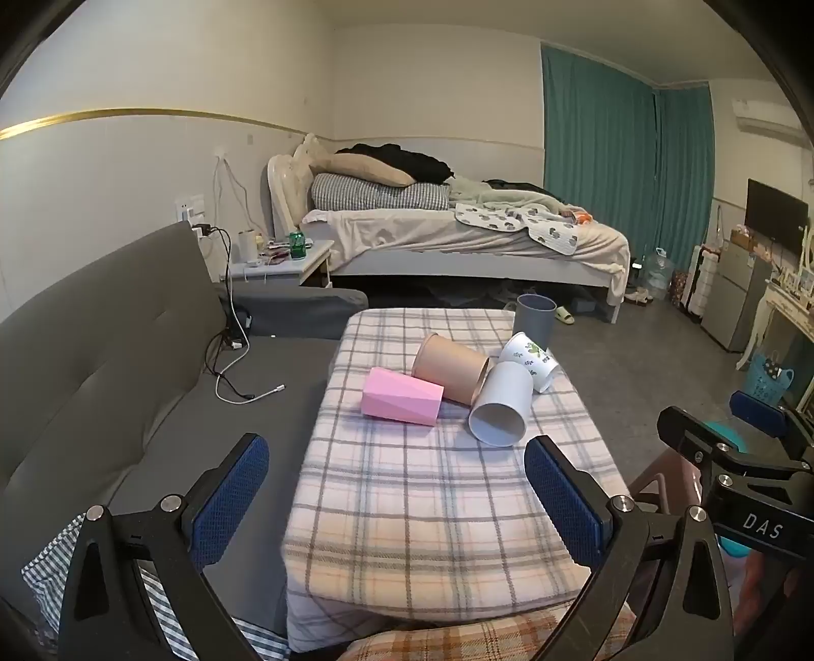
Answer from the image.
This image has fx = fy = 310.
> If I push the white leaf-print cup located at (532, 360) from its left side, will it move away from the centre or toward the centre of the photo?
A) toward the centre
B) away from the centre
B
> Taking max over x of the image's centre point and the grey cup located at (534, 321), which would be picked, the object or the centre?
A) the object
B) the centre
A
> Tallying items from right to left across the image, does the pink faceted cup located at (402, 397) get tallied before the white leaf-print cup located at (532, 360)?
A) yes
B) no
B
